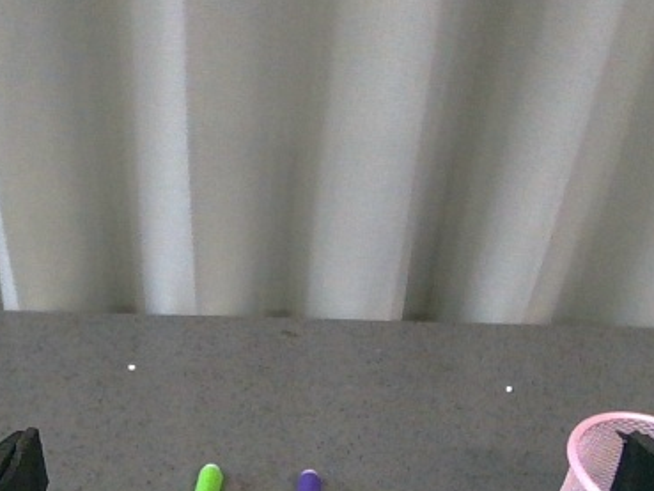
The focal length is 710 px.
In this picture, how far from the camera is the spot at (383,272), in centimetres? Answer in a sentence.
Looking through the camera, the spot at (383,272) is about 64.0 centimetres away.
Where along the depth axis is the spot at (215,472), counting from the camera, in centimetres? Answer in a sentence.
Relative to the camera, the spot at (215,472) sits at a depth of 45.0 centimetres.
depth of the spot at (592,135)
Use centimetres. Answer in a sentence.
The camera is separated from the spot at (592,135) by 60.0 centimetres.
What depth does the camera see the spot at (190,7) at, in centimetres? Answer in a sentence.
Seen from the camera, the spot at (190,7) lies at a depth of 50.5 centimetres.
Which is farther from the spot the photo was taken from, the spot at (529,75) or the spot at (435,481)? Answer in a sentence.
Seen from the camera, of the spot at (529,75) and the spot at (435,481) the further one is the spot at (529,75).
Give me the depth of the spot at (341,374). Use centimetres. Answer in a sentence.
The spot at (341,374) sits 58.3 centimetres from the camera.
